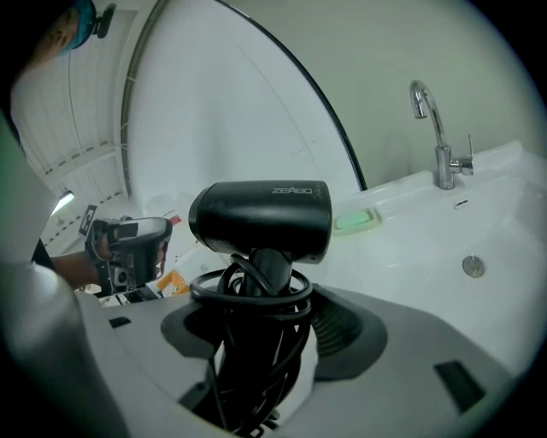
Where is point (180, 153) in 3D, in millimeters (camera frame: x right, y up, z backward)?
(-556, 391, -625)

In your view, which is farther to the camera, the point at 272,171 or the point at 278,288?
the point at 272,171

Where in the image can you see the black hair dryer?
(261, 219)

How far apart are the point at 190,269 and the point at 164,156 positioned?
0.829 meters

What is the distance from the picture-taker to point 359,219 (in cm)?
29.4

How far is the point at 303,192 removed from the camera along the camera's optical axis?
3.87 inches

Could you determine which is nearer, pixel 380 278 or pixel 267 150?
pixel 380 278

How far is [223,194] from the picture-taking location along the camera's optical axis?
107 mm

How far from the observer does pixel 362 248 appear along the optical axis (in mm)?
252

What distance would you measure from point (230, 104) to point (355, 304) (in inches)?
23.73

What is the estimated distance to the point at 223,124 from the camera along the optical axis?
16.83 inches

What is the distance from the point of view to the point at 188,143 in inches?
21.99

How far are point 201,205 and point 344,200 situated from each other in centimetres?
38.9

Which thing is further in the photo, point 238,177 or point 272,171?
point 238,177

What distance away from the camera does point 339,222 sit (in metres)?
0.329

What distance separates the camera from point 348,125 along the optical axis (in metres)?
0.361

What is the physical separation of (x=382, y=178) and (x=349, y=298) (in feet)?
1.712

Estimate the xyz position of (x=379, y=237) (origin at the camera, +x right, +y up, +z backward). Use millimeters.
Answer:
(236, -41, -242)

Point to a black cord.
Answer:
[249,289]
